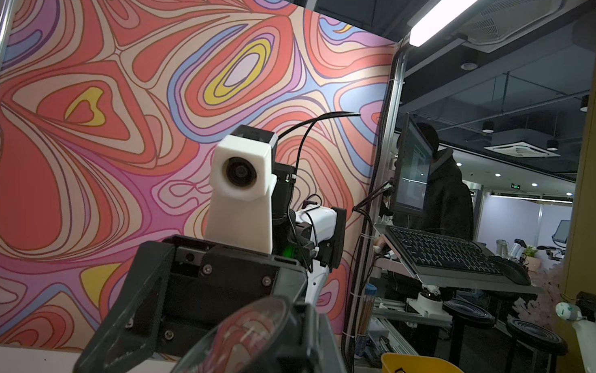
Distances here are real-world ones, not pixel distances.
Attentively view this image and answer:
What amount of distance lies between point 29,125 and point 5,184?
0.471ft

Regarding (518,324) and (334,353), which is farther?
(518,324)

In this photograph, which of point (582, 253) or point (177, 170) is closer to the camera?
point (177, 170)

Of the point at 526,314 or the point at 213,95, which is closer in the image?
the point at 213,95

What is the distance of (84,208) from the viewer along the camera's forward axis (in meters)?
0.699

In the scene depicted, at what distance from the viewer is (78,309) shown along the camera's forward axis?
704 millimetres

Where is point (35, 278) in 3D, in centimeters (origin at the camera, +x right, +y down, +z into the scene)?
(-63.5, 20.7, 68.9)

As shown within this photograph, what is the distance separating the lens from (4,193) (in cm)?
67.6

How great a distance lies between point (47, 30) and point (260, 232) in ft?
2.817

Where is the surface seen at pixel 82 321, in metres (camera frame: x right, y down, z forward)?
(-0.534, 0.312, 0.706)

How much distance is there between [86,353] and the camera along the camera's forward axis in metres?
0.116

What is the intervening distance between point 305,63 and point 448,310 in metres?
1.303

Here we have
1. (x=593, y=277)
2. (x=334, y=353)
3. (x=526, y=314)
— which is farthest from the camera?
(x=526, y=314)

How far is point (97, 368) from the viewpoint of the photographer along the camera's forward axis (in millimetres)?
118

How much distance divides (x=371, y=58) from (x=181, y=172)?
24.66 inches

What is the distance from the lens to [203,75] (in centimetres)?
72.6

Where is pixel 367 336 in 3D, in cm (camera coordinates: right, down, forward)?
(21.9, 43.5, 85.8)

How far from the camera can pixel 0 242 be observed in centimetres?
67.7

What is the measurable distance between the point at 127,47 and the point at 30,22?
0.731ft

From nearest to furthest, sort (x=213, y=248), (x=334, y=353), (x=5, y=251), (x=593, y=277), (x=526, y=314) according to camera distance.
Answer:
(x=334, y=353) → (x=213, y=248) → (x=5, y=251) → (x=593, y=277) → (x=526, y=314)

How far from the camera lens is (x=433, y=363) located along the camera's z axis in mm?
769

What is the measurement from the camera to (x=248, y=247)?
0.642ft

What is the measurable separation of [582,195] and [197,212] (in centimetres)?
247.7
